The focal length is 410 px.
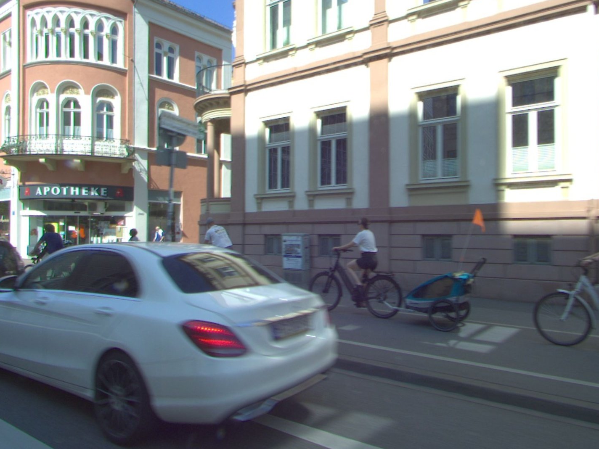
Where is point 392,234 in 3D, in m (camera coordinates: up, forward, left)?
(-0.25, 10.20, -2.34)

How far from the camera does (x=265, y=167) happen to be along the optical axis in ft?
42.3

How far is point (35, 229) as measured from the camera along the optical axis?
2314 cm

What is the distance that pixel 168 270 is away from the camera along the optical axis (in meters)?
3.38

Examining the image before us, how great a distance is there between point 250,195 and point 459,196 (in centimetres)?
649

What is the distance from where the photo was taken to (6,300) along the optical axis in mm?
4234

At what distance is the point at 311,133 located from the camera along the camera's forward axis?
1180cm

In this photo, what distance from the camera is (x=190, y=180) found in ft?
83.5

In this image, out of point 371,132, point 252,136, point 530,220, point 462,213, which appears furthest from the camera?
point 252,136

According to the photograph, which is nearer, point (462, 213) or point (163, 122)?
point (163, 122)

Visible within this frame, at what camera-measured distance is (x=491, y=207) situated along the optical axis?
29.1 ft

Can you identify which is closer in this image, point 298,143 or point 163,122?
point 163,122

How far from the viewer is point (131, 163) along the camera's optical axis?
22155 millimetres

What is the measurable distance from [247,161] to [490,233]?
764cm

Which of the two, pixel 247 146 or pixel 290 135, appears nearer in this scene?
pixel 290 135

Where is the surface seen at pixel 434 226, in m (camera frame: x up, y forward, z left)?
(-0.04, 9.56, -3.21)

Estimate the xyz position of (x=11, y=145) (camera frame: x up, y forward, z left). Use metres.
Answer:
(3.81, 21.67, 14.30)

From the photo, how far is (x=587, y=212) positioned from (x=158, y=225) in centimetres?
2198

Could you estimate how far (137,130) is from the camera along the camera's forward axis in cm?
2319

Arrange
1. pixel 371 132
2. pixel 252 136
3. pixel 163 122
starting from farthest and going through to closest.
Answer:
pixel 252 136 → pixel 371 132 → pixel 163 122

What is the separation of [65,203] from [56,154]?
5655 millimetres

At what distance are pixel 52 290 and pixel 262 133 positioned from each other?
9.30 metres

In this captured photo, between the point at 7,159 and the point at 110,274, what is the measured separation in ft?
73.4
